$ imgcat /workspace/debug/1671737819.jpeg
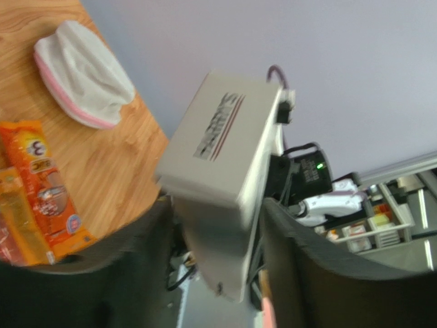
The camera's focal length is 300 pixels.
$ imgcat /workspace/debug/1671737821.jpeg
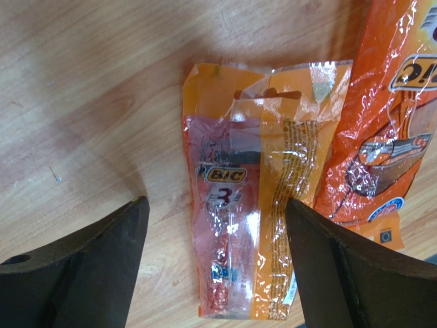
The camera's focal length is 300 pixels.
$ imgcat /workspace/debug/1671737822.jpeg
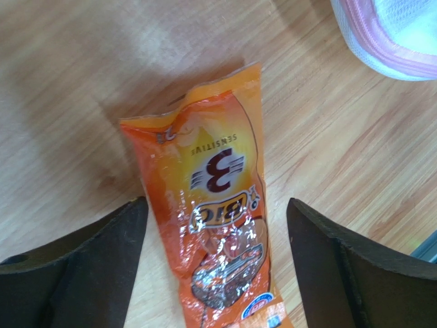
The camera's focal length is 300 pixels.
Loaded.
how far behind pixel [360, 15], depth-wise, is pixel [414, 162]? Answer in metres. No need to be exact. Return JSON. {"estimate_m": 0.12}
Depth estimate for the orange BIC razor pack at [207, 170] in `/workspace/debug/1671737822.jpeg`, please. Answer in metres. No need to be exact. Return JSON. {"estimate_m": 0.13}
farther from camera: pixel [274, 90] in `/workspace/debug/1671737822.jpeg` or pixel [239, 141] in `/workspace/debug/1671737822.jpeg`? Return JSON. {"estimate": "pixel [274, 90] in `/workspace/debug/1671737822.jpeg`"}
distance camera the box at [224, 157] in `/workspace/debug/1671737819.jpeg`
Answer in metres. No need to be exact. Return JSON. {"estimate_m": 0.10}
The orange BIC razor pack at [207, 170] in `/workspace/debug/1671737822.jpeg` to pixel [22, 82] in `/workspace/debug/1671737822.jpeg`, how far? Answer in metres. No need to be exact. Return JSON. {"estimate_m": 0.08}
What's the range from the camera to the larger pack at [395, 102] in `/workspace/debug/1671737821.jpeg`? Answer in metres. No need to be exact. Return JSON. {"estimate_m": 0.13}
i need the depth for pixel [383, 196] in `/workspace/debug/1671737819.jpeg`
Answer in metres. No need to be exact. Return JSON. {"estimate_m": 4.40}
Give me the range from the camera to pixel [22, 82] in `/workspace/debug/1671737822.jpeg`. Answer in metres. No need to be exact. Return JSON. {"estimate_m": 0.11}
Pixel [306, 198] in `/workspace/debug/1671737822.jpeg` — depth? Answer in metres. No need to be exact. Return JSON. {"estimate_m": 0.20}
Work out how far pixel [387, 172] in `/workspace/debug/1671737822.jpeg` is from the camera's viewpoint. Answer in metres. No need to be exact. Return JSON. {"estimate_m": 0.22}
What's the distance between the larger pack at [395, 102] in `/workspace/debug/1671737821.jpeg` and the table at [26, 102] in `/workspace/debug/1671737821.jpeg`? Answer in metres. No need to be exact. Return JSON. {"estimate_m": 0.15}
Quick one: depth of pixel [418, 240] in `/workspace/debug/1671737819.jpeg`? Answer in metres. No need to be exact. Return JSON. {"estimate_m": 4.10}
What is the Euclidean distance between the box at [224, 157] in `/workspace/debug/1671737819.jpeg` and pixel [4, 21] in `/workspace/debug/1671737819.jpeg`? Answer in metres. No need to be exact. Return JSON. {"estimate_m": 0.48}
